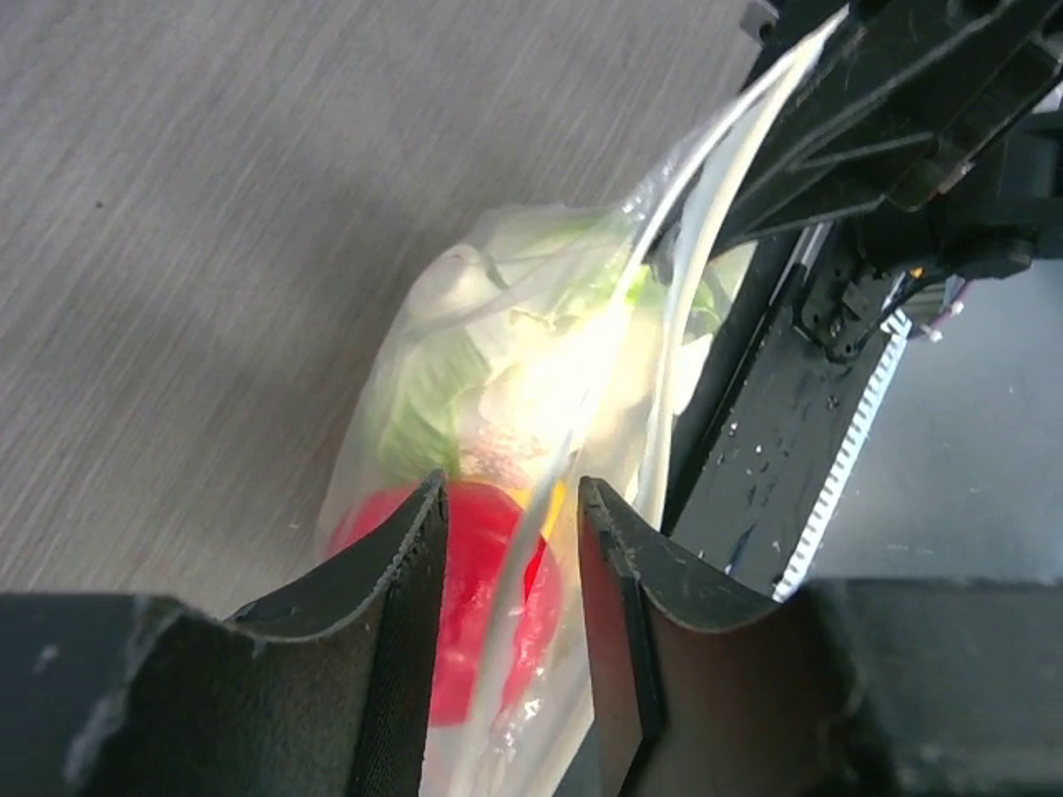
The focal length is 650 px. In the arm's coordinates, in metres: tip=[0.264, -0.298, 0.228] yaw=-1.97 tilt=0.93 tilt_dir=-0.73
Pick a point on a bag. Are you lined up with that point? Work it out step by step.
Bag: at (543, 352)
Spot straight below the gripper: (438, 456)
Gap right in the picture ~ 0.028 m
Gap up in the picture ~ 0.032 m
Picture right, in the arm's axes = (cos(yaw), sin(yaw)) = (cos(-1.97), sin(-1.97)) = (-0.389, -0.921)
Picture up, in the arm's axes = (-sin(yaw), cos(yaw)) = (0.921, -0.389)
Move = gap right * picture right + gap up * picture up = 0.028 * (-0.389, -0.921) + 0.032 * (0.921, -0.389) = (0.019, -0.038) m
New position = tip + move = (0.264, -0.298) + (0.019, -0.038) = (0.283, -0.336) m
Length of the move = sqrt(0.019**2 + (-0.038)**2) = 0.042 m
Lined up (within 0.02 m)? 0.042 >= 0.02, so no
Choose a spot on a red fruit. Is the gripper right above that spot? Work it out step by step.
Red fruit: at (485, 515)
Spot straight below the gripper: (438, 456)
Gap right in the picture ~ 0.009 m
Gap up in the picture ~ -0.017 m
Picture right, in the arm's axes = (cos(yaw), sin(yaw)) = (cos(-1.97), sin(-1.97)) = (-0.389, -0.921)
Picture up, in the arm's axes = (-sin(yaw), cos(yaw)) = (0.921, -0.389)
Move = gap right * picture right + gap up * picture up = 0.009 * (-0.389, -0.921) + (-0.017) * (0.921, -0.389) = (-0.019, -0.002) m
New position = tip + move = (0.264, -0.298) + (-0.019, -0.002) = (0.245, -0.300) m
Length of the move = sqrt((-0.019)**2 + (-0.002)**2) = 0.019 m
Lined up (within 0.02 m)? 0.019 < 0.02, so yes
